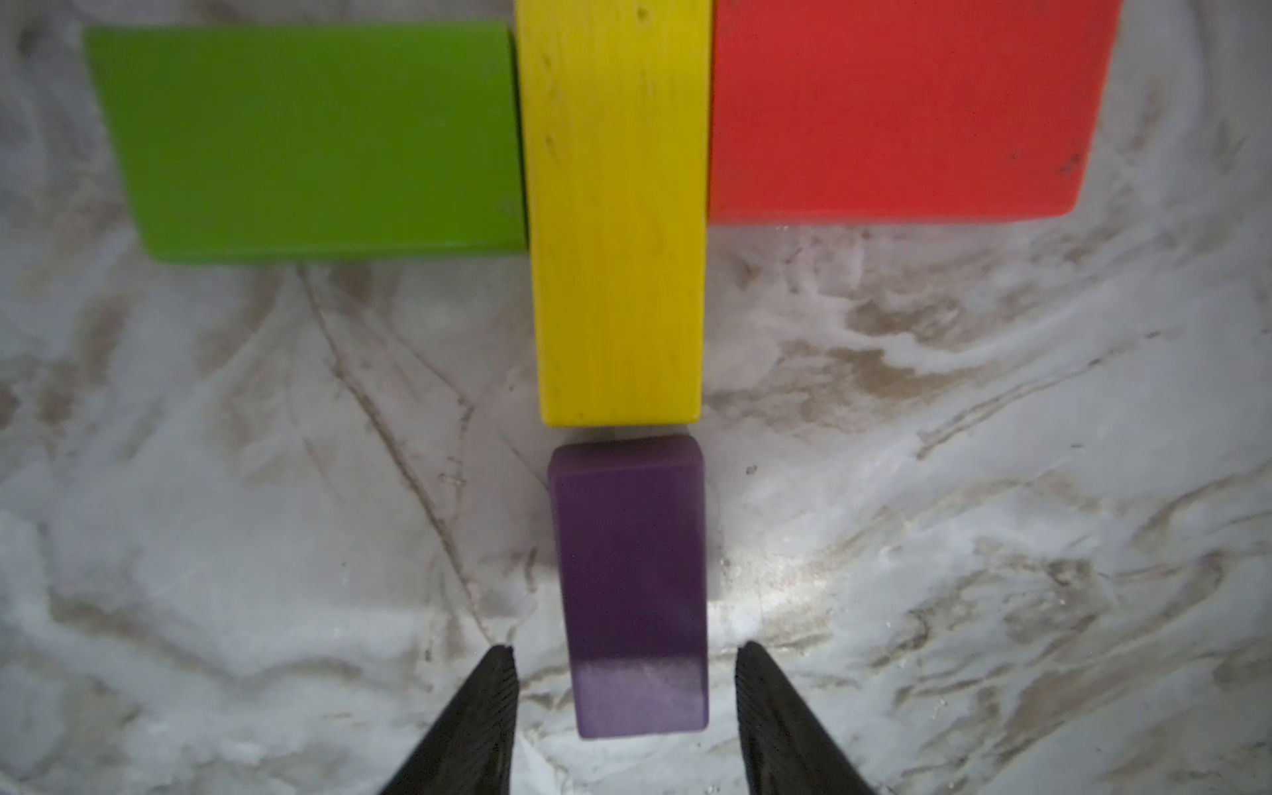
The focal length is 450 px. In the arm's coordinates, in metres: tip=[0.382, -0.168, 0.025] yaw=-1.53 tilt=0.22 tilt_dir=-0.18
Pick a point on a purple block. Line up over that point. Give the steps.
Purple block: at (631, 583)
Where the gripper would land: (627, 664)
Offset right in the image ~ 0.001 m
Offset up in the image ~ 0.020 m
Image right, in the arm's axes = (cos(yaw), sin(yaw)) = (cos(-1.53), sin(-1.53)) = (0.041, -0.999)
Image up, in the arm's axes = (-sin(yaw), cos(yaw)) = (0.999, 0.041)
Move = offset right * image right + offset up * image up = 0.001 * (0.041, -0.999) + 0.020 * (0.999, 0.041) = (0.020, 0.000) m
New position = tip + move = (0.382, -0.168) + (0.020, 0.000) = (0.402, -0.168) m
Distance to move = sqrt(0.020**2 + 0.000**2) = 0.02000 m
Lined up already (within 0.02 m)? 0.02000 >= 0.02, so no
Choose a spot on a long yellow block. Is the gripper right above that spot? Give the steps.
Long yellow block: at (617, 207)
Where the gripper would land: (627, 664)
Offset right in the image ~ -0.002 m
Offset up in the image ~ 0.084 m
Image right, in the arm's axes = (cos(yaw), sin(yaw)) = (cos(-1.53), sin(-1.53)) = (0.041, -0.999)
Image up, in the arm's axes = (-sin(yaw), cos(yaw)) = (0.999, 0.041)
Move = offset right * image right + offset up * image up = -0.002 * (0.041, -0.999) + 0.084 * (0.999, 0.041) = (0.084, 0.005) m
New position = tip + move = (0.382, -0.168) + (0.084, 0.005) = (0.466, -0.163) m
Distance to move = sqrt(0.084**2 + 0.005**2) = 0.084 m
Lined up (within 0.02 m)? 0.084 >= 0.02, so no
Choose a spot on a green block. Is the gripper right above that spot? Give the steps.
Green block: at (311, 141)
Where the gripper would land: (627, 664)
Offset right in the image ~ -0.047 m
Offset up in the image ~ 0.093 m
Image right, in the arm's axes = (cos(yaw), sin(yaw)) = (cos(-1.53), sin(-1.53)) = (0.041, -0.999)
Image up, in the arm's axes = (-sin(yaw), cos(yaw)) = (0.999, 0.041)
Move = offset right * image right + offset up * image up = -0.047 * (0.041, -0.999) + 0.093 * (0.999, 0.041) = (0.091, 0.051) m
New position = tip + move = (0.382, -0.168) + (0.091, 0.051) = (0.473, -0.117) m
Distance to move = sqrt(0.091**2 + 0.051**2) = 0.104 m
Lined up (within 0.02 m)? 0.104 >= 0.02, so no
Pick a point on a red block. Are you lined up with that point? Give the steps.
Red block: at (894, 111)
Where the gripper would land: (627, 664)
Offset right in the image ~ 0.041 m
Offset up in the image ~ 0.097 m
Image right, in the arm's axes = (cos(yaw), sin(yaw)) = (cos(-1.53), sin(-1.53)) = (0.041, -0.999)
Image up, in the arm's axes = (-sin(yaw), cos(yaw)) = (0.999, 0.041)
Move = offset right * image right + offset up * image up = 0.041 * (0.041, -0.999) + 0.097 * (0.999, 0.041) = (0.099, -0.037) m
New position = tip + move = (0.382, -0.168) + (0.099, -0.037) = (0.481, -0.205) m
Distance to move = sqrt(0.099**2 + (-0.037)**2) = 0.106 m
Lined up (within 0.02 m)? 0.106 >= 0.02, so no
